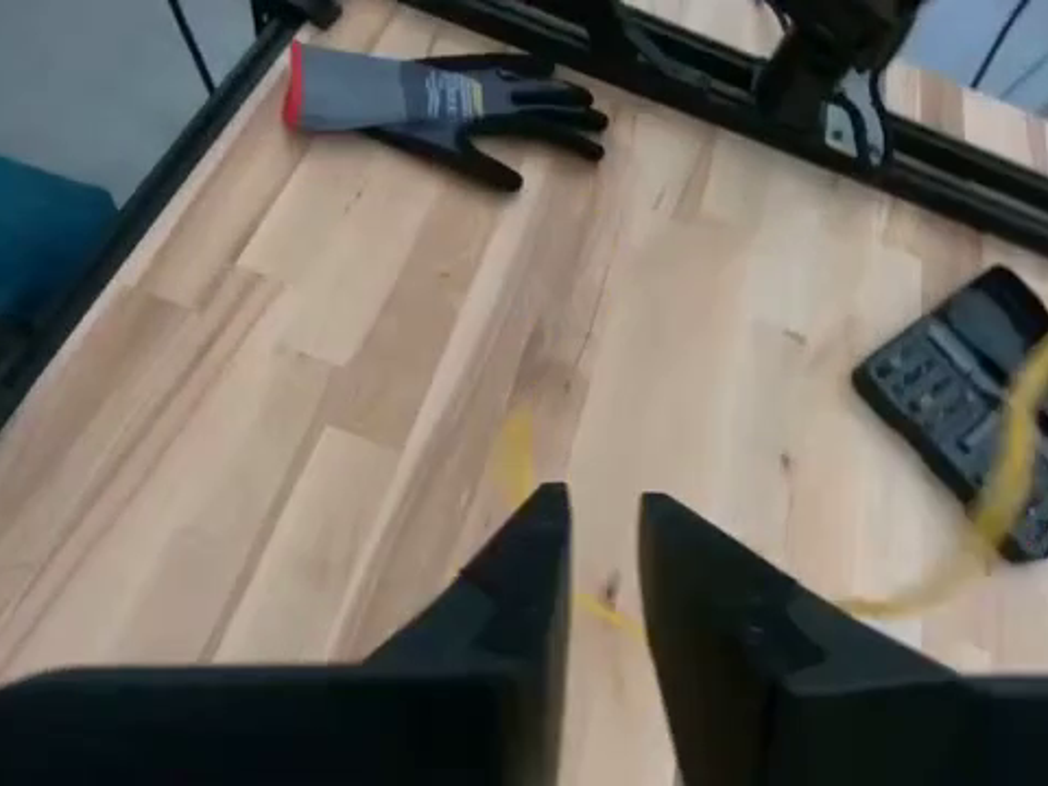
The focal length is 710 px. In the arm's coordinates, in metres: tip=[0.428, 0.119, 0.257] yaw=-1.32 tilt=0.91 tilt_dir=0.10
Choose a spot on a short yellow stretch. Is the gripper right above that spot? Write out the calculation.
Short yellow stretch: at (518, 463)
Going straight down, the gripper lands at: (456, 714)
Gap right in the image ~ 0.025 m
Gap up in the image ~ 0.127 m
Image right, in the arm's axes = (cos(yaw), sin(yaw)) = (cos(-1.32), sin(-1.32)) = (0.248, -0.969)
Image up, in the arm's axes = (-sin(yaw), cos(yaw)) = (0.969, 0.248)
Move = gap right * image right + gap up * image up = 0.025 * (0.248, -0.969) + 0.127 * (0.969, 0.248) = (0.129, 0.007) m
Target = tip + move = (0.428, 0.119) + (0.129, 0.007) = (0.557, 0.126) m
Distance to move = sqrt(0.129**2 + 0.007**2) = 0.129 m
Lined up (within 0.02 m)? 0.129 >= 0.02, so no
